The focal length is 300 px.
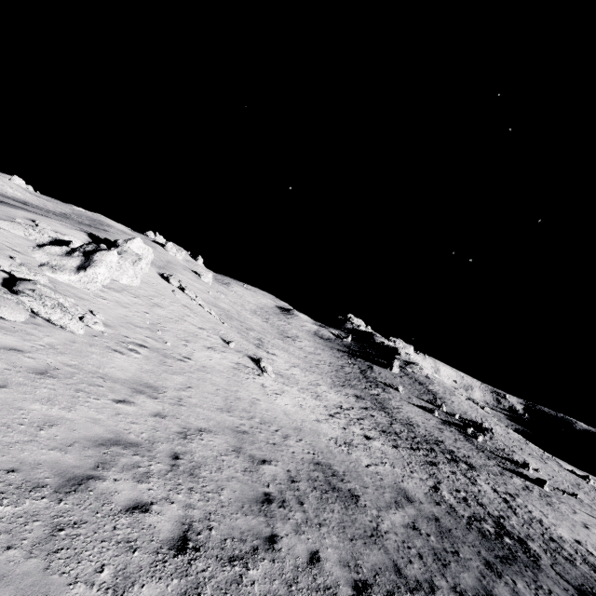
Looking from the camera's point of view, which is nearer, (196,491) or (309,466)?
(196,491)

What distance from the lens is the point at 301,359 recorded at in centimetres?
4838

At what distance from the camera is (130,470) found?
634 centimetres

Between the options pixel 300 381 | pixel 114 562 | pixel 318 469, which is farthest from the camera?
pixel 300 381

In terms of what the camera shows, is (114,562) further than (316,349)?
No

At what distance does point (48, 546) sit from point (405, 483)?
17.4 meters

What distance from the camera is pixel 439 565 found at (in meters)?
9.63

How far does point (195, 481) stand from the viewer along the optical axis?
7.29m

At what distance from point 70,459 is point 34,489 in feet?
3.34

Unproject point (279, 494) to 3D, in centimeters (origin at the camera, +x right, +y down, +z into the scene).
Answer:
(-55, 595, 901)

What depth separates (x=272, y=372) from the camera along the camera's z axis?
23.7m

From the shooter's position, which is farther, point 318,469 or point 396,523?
point 318,469

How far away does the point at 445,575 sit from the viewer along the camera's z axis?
30.1 ft

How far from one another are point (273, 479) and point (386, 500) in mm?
6569

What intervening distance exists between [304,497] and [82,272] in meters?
14.7

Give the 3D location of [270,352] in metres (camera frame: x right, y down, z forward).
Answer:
(-3.42, 6.79, 37.12)

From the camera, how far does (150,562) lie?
4621mm

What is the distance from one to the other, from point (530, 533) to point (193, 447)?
21.8 metres

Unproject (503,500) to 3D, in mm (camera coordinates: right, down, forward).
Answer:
(15396, 15187, 22344)

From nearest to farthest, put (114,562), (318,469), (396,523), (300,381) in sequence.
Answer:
(114,562), (396,523), (318,469), (300,381)

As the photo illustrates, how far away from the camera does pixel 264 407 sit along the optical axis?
54.9ft

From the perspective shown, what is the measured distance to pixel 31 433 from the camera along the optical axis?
19.0 feet

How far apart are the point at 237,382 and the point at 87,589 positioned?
572 inches
